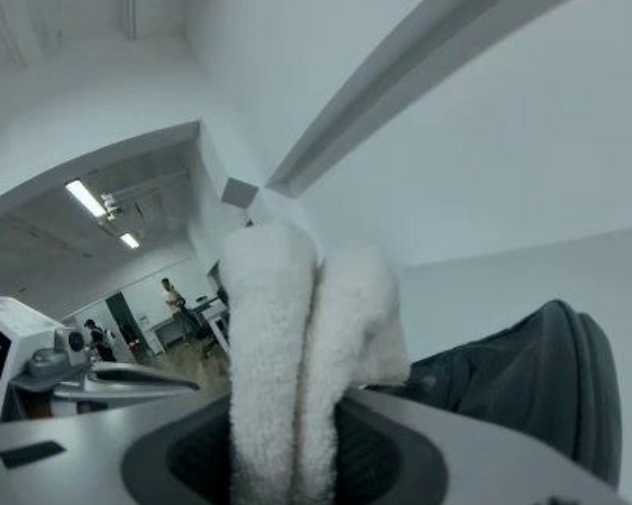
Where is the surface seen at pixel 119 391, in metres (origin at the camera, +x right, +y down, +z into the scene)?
(-0.143, 0.102, 0.120)

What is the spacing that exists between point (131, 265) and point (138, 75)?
14.384 feet

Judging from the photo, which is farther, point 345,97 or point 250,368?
point 345,97

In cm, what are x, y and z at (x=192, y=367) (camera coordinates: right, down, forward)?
(-190.6, 179.3, 311.8)

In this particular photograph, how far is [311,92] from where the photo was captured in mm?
836

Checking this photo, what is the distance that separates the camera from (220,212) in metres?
2.58

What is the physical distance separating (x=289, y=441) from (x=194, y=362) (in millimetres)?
4190

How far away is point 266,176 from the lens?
137.5 centimetres

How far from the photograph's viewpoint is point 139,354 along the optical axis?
404.5 centimetres

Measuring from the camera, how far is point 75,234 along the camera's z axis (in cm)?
350.8

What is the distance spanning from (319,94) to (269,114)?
396 millimetres

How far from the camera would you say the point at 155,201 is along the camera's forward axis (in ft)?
12.82

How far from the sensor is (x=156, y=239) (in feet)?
15.05

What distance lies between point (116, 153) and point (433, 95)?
5.797 feet

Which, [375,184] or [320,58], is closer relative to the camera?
[320,58]

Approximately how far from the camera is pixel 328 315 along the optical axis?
86mm

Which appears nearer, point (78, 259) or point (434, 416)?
point (434, 416)

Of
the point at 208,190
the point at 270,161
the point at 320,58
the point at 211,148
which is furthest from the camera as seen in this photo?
the point at 208,190

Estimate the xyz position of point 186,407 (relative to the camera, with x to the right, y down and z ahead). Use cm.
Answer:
(-4.5, 5.5, 6.5)

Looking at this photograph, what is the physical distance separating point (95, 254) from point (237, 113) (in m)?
5.06

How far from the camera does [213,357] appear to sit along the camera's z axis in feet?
10.51

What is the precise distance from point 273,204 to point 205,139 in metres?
0.69

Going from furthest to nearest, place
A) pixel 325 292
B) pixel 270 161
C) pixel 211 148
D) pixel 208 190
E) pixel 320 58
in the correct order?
pixel 208 190 → pixel 211 148 → pixel 270 161 → pixel 320 58 → pixel 325 292
